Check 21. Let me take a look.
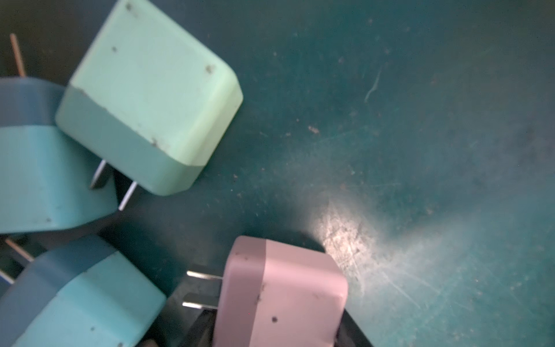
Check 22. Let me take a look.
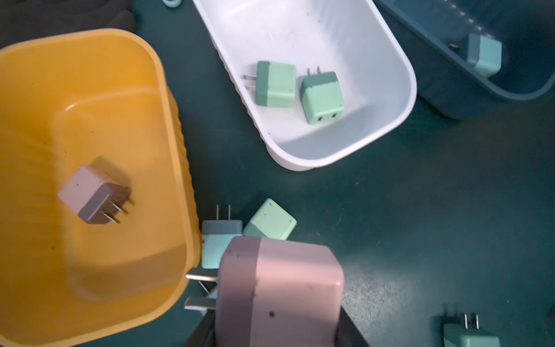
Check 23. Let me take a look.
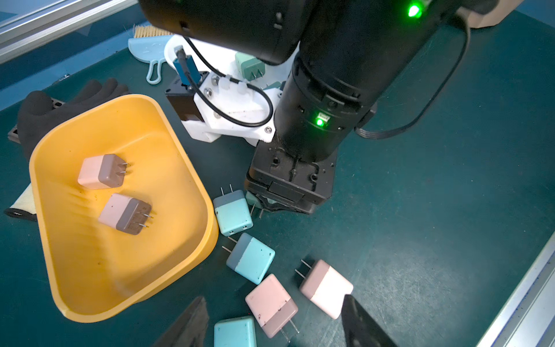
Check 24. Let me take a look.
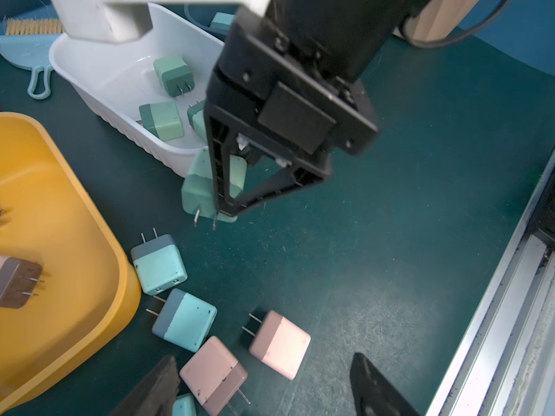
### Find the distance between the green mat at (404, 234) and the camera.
292 mm

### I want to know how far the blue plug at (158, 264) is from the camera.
210 mm

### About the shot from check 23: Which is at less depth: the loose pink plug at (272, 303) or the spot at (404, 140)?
the loose pink plug at (272, 303)

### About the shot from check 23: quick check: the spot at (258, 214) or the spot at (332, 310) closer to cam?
the spot at (332, 310)

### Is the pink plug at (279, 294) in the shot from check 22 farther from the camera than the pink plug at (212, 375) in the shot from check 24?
nope

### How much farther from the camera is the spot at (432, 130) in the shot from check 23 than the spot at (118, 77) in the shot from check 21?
242 mm

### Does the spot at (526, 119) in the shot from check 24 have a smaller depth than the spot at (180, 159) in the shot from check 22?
nope

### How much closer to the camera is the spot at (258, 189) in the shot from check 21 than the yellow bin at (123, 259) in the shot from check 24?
83 mm

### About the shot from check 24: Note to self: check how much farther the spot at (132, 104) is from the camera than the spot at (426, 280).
42 mm

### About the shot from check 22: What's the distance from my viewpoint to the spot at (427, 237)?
230 mm

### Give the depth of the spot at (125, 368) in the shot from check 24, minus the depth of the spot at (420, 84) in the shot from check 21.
113 mm

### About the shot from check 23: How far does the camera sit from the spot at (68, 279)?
187 mm

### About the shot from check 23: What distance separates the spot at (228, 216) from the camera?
235 mm

